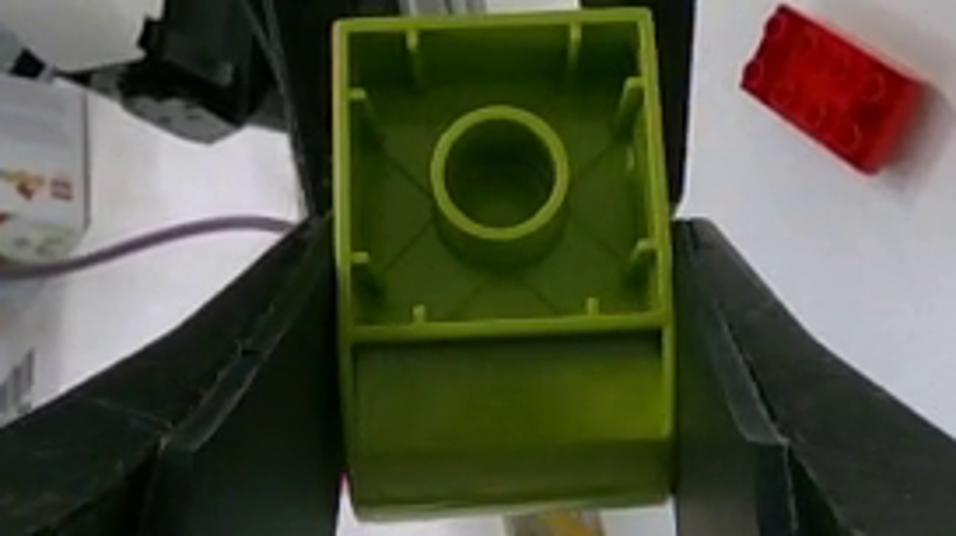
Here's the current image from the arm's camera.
1. Any idea how wide the red lego at <828, 85> is, in centimeters? Round it.
3
2. Along the viewing direction, how far away is the red lego at <828, 85>, in centimeters? Round it.
42
